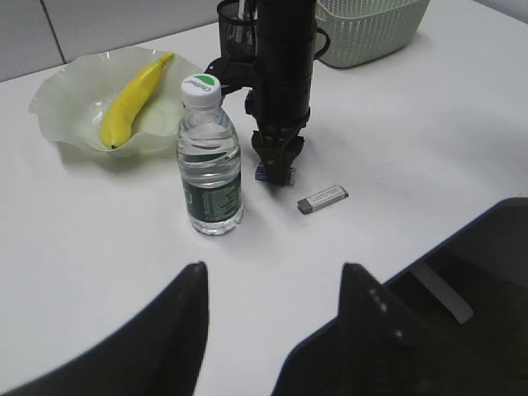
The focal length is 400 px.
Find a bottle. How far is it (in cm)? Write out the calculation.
Position in the image: (208, 140)
Edge pixels: (177, 156), (239, 153)
Size in the image = sqrt((239 - 177)^2 + (156 - 153)^2) = 62 px
Actual size: about 5.5 cm
Depth = focal length * actual size / size in the image = 400 * 5.5 / 62 = 35.5 cm
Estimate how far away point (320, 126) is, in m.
0.561
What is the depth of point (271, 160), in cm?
43.3
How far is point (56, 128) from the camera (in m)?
0.503
